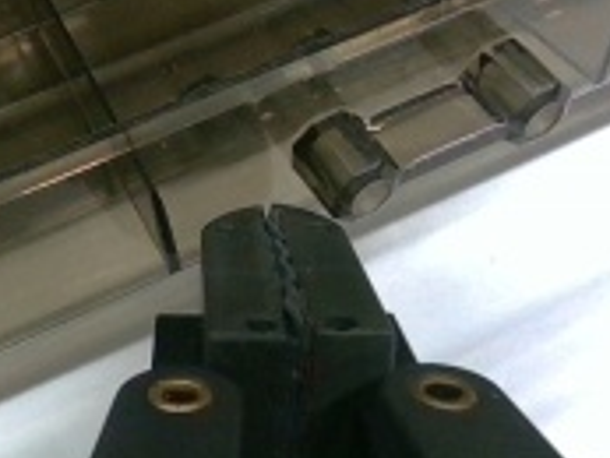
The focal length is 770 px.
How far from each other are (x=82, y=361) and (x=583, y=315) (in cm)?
9.1

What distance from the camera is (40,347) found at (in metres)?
0.140

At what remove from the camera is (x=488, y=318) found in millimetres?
144

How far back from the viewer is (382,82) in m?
0.099

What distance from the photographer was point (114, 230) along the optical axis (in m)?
0.092

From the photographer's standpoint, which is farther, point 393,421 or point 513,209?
point 513,209

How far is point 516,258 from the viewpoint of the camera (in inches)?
5.96

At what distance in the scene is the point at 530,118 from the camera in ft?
0.354

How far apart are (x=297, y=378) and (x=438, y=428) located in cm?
1.4

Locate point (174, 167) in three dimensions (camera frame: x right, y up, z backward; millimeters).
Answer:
(-16, 7, -91)

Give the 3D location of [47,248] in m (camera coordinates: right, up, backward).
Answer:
(-0.031, -0.002, -0.089)

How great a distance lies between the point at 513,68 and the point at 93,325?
0.282ft

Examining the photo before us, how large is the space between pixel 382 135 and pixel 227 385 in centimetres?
4.6

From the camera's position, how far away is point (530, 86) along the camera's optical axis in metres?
0.106

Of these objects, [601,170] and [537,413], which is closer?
[537,413]

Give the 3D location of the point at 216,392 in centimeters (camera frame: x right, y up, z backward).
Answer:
(-0.8, -1.4, -6.7)

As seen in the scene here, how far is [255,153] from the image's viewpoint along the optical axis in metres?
0.095

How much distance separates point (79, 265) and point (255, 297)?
0.028 m

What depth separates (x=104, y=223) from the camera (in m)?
0.091

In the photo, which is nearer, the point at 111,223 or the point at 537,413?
the point at 111,223

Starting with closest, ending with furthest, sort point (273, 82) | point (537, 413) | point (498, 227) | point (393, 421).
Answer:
point (393, 421) → point (273, 82) → point (537, 413) → point (498, 227)

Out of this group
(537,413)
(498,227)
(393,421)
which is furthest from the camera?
(498,227)
